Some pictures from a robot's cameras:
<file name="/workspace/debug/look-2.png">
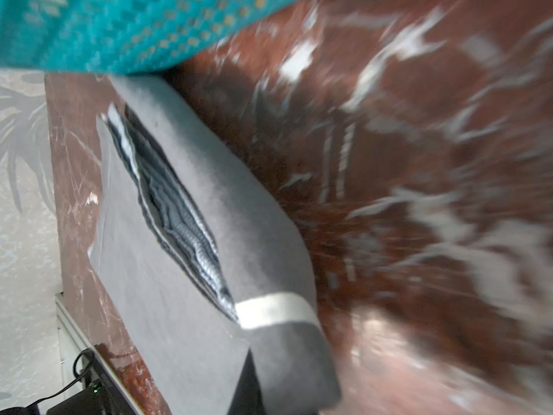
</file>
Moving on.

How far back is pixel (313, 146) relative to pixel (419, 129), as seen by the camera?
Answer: 2.8 centimeters
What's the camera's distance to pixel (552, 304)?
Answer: 8.0 centimeters
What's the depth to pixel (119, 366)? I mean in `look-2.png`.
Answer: 33.0 centimeters
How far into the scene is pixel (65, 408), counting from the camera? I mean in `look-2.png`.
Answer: 31.3 centimeters
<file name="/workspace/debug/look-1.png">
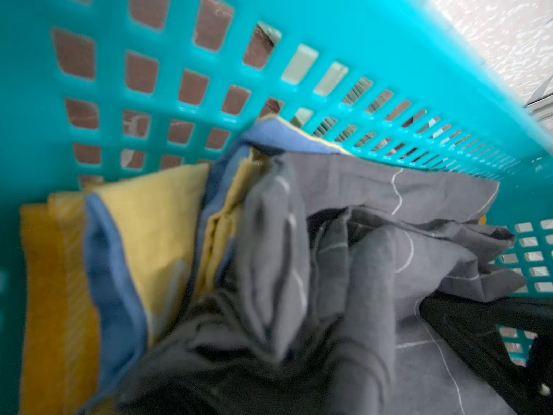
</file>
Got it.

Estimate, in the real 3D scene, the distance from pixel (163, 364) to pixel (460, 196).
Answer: 17.2 centimeters
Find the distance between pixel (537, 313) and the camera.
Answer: 14.6 centimeters
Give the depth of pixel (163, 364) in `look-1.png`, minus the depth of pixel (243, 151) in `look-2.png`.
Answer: -9.8 centimeters
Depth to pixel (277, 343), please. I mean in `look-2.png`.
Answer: 7.7 centimeters
